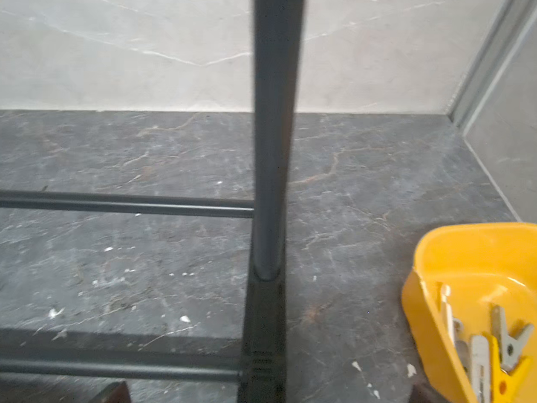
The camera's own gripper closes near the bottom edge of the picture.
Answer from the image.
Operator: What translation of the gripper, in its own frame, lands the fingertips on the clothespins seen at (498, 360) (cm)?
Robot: Right 18.8 centimeters, down 11.0 centimeters, forward 10.9 centimeters
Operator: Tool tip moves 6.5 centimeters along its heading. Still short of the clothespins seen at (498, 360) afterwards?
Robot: Yep
